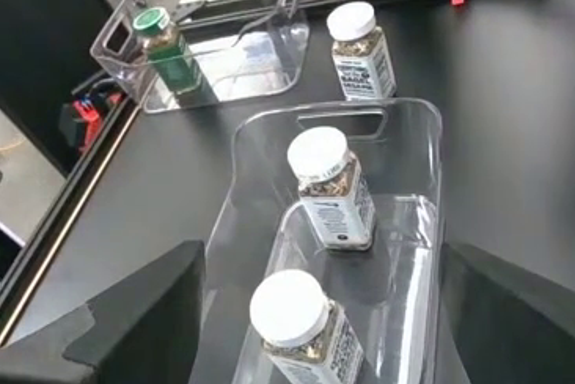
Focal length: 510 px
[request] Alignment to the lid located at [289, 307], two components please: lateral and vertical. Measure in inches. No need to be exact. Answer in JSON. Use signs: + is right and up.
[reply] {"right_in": 0, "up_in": -5}
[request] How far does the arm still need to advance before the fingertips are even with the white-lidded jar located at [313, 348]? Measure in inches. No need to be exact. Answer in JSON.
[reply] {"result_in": 6}
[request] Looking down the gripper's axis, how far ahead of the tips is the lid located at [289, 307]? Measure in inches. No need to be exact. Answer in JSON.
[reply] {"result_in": 6}
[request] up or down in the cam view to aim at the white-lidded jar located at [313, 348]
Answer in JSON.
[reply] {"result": "down"}
